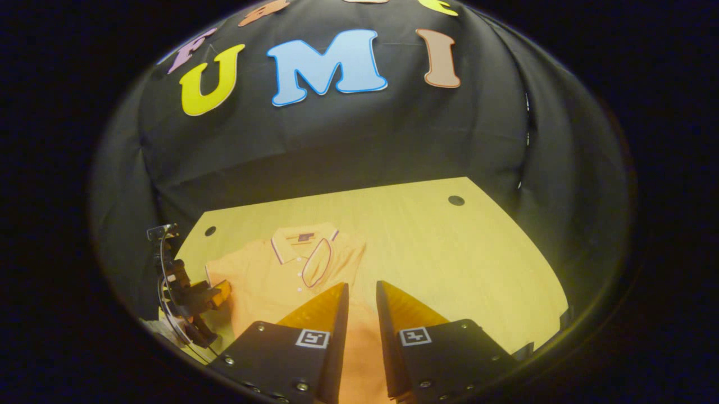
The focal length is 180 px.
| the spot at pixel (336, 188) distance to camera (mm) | 616 |
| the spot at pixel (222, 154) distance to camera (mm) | 493 |
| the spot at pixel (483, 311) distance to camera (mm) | 214 |
